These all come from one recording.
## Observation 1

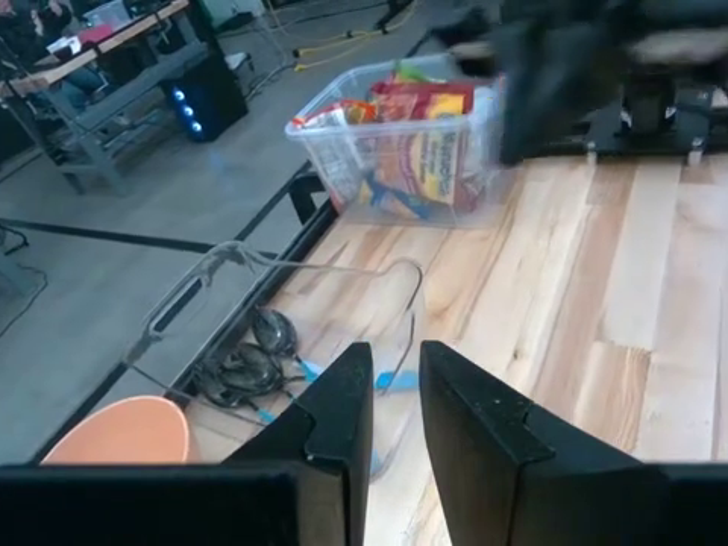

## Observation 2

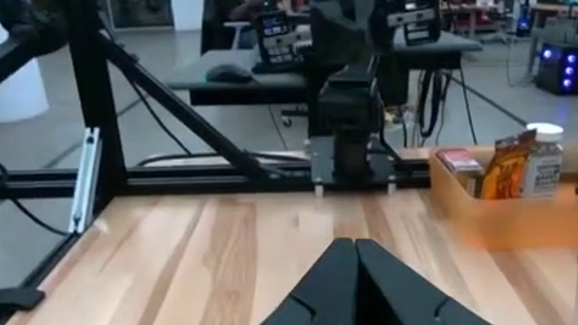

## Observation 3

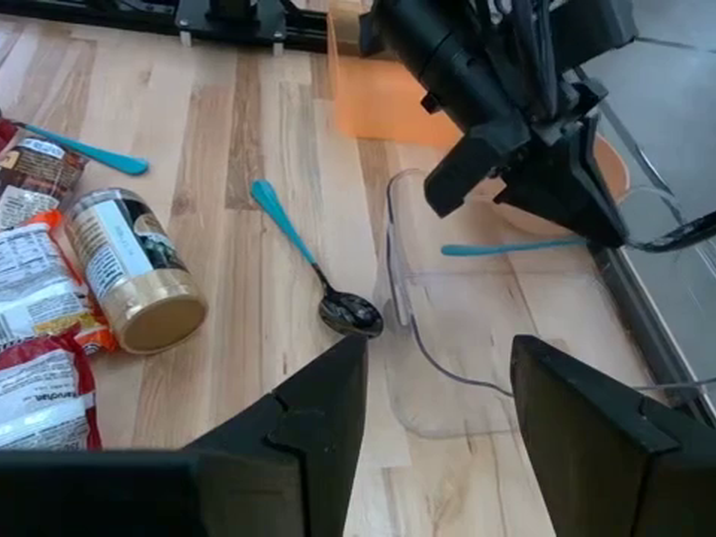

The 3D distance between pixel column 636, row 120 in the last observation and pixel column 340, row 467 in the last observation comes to 2.81 metres.
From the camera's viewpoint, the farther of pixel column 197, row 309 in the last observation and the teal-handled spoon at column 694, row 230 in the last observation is pixel column 197, row 309 in the last observation.
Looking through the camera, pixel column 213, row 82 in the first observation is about 3.47 metres away.
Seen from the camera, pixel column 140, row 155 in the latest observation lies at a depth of 0.47 metres.
